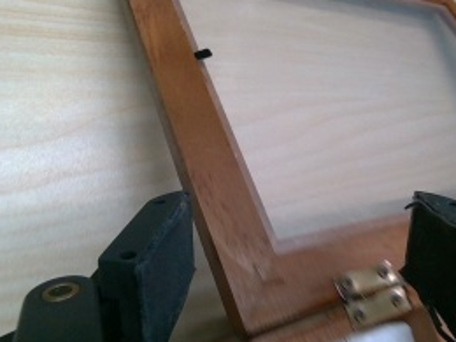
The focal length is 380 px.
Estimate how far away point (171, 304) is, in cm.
8.2
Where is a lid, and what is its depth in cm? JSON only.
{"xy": [353, 106], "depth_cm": 21.9}
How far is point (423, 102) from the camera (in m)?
0.256
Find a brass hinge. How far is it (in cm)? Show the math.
Location: (372, 292)
Edges: (365, 268), (383, 322)
Apparent size = √((383 - 365)² + (322 - 268)²) = 57 px
Real size ≈ 1.6 cm
Distance = focal length × real size / apparent size = 380 × 1.6 / 57 = 10.7 cm
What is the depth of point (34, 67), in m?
0.140
